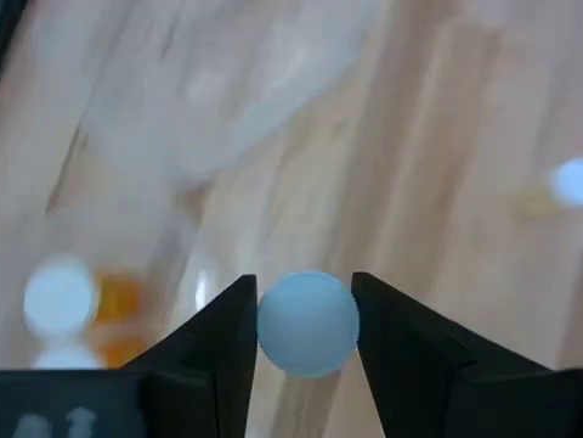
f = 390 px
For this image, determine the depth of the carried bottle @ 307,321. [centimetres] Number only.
9.6

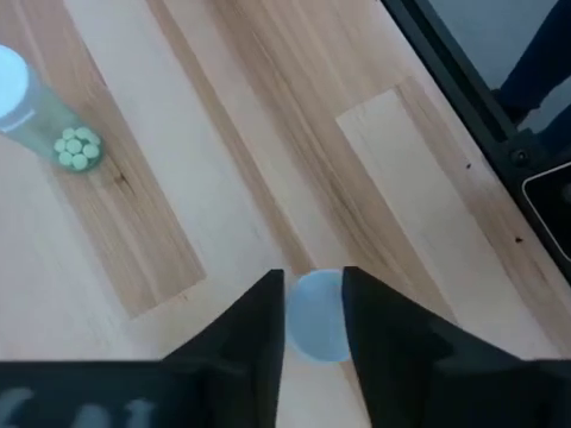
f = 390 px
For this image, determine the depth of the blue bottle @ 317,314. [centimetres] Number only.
10.6

